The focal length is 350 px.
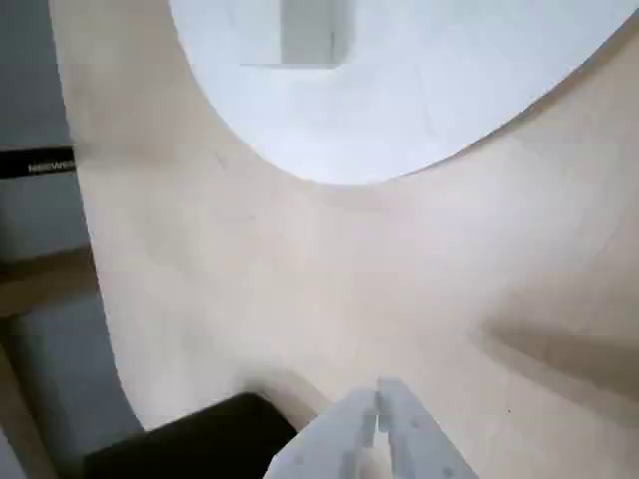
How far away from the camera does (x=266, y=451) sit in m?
0.171

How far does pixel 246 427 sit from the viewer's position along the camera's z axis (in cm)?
18.1

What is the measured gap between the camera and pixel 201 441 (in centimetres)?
17.0

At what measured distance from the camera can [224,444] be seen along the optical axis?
17.1 cm

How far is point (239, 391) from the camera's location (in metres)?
0.213

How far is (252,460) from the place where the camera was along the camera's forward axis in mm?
166
